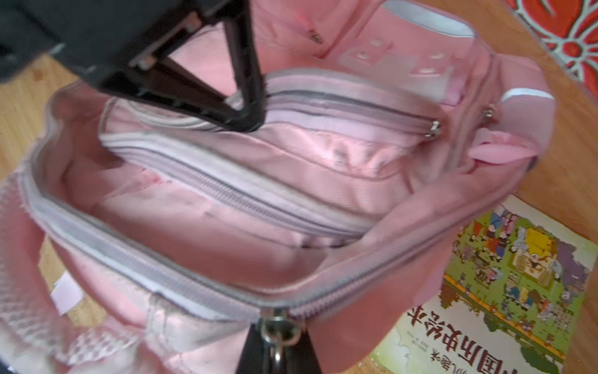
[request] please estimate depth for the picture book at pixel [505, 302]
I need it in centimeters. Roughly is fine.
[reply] about 32 cm
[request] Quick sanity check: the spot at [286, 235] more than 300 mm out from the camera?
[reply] nope
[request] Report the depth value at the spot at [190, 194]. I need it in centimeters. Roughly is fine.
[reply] about 13 cm
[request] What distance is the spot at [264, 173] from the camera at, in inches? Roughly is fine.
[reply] about 5 in
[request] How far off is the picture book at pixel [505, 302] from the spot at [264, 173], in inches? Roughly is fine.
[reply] about 13 in
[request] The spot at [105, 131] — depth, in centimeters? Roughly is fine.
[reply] about 14 cm
